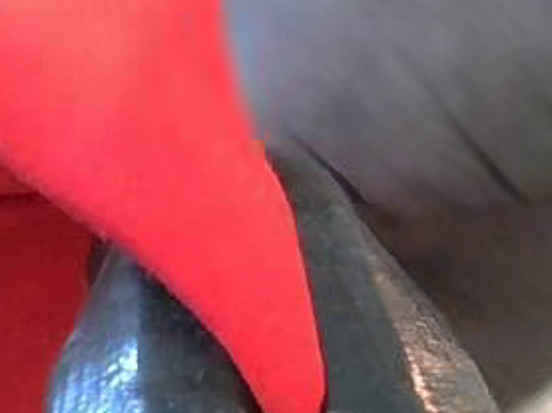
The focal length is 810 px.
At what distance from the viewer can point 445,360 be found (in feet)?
0.201

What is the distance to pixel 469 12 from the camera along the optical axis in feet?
1.041

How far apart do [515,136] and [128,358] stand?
281mm

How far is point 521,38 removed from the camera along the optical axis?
0.311 metres

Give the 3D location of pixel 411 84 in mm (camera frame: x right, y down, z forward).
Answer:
(50, -46, 320)

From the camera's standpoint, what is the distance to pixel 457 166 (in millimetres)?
325

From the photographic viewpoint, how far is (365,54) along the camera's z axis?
12.88 inches

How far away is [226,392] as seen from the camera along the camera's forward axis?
0.055m

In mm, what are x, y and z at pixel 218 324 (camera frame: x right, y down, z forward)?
(-4, 9, 58)

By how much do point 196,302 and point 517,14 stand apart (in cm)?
28.1

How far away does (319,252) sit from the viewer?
67 mm

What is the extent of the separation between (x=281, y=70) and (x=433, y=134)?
0.227 feet

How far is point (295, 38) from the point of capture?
346mm

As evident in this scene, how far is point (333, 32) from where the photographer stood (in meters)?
0.336

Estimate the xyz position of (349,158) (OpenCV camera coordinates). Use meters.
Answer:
(0.028, -0.019, 0.333)
